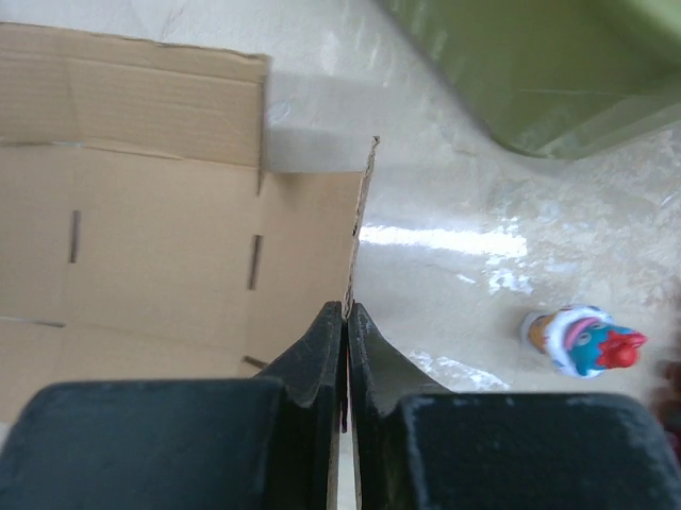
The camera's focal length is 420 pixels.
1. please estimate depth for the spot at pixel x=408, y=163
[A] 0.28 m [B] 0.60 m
A
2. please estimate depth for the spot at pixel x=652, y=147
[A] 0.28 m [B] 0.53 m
A
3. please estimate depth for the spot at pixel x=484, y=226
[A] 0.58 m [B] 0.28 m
B
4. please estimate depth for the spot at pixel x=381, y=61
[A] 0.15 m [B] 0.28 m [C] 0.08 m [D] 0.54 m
B
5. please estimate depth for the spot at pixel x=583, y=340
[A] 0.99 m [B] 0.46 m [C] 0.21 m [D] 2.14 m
C
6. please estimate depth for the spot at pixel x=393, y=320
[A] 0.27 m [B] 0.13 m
A
